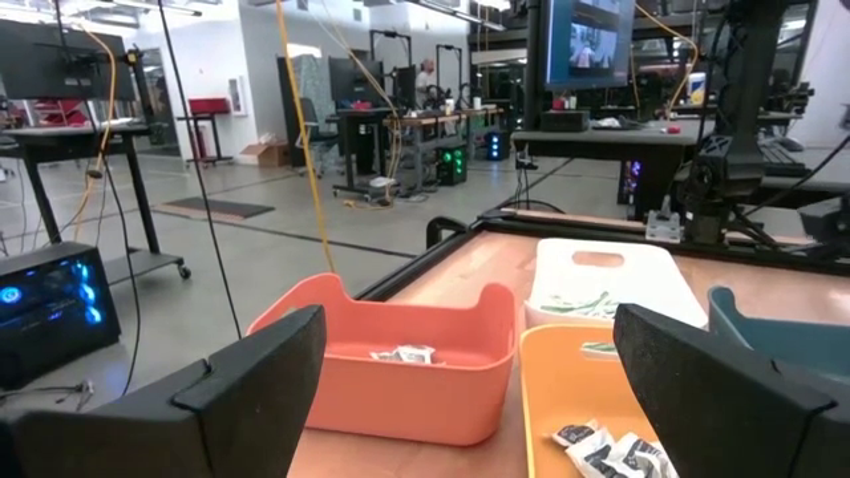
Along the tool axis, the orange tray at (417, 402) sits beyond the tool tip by 14 centimetres.
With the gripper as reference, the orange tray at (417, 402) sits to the left.
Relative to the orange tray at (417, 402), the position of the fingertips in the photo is higher.
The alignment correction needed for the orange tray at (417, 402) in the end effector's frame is 2 centimetres left and 15 centimetres down.
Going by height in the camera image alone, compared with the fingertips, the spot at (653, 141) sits higher.
